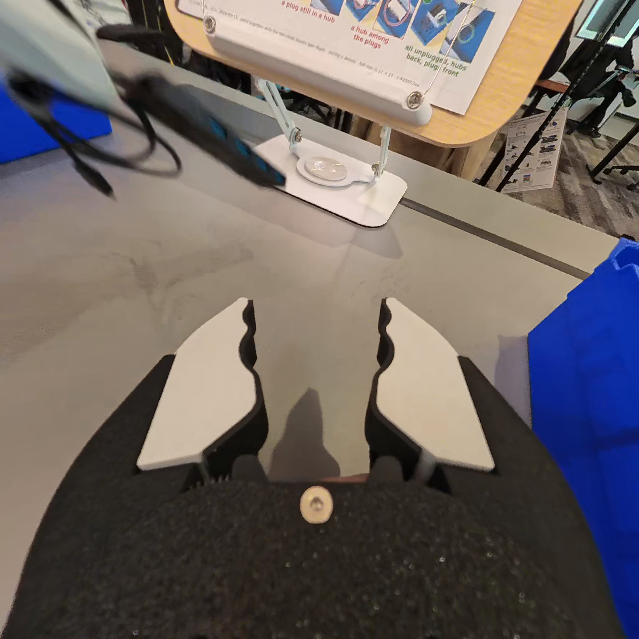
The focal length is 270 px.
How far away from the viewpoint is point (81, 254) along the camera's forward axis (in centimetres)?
22.8

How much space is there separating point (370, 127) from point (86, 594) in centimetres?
160.3

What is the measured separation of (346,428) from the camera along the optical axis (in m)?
0.18

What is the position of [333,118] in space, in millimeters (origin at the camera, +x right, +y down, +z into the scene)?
(146, -2025, 2704)

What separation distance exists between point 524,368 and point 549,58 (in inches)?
9.54

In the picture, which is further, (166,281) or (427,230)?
(427,230)

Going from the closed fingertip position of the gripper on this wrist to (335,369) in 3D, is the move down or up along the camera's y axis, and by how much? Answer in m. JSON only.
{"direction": "down", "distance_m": 0.048}

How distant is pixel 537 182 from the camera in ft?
5.83

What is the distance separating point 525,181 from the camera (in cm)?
181.8

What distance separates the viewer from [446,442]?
0.210 feet

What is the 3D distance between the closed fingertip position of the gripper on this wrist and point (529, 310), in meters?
0.27

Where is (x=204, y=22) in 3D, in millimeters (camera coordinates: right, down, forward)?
(-100, -257, 232)

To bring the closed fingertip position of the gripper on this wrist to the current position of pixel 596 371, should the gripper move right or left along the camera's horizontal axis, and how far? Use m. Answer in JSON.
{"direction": "right", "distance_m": 0.172}

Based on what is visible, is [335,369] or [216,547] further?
[335,369]

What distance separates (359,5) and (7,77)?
24.9 centimetres

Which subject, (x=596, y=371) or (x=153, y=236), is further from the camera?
(x=153, y=236)

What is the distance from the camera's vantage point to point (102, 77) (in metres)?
0.11

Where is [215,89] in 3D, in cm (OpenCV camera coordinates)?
(-20.5, -45.2, 52.7)

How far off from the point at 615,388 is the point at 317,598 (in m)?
0.20

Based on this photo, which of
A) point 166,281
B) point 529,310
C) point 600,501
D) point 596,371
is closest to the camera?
point 600,501

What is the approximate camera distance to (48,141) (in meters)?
0.30

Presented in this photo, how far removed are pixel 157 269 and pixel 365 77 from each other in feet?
0.77

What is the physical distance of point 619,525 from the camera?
12.0cm

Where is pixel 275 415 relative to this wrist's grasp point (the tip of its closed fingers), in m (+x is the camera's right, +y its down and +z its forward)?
(-0.029, 0.073, 0.034)

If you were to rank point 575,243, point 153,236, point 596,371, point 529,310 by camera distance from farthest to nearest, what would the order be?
1. point 575,243
2. point 529,310
3. point 153,236
4. point 596,371

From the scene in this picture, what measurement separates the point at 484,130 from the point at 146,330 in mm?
311

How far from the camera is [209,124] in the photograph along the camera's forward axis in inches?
5.31
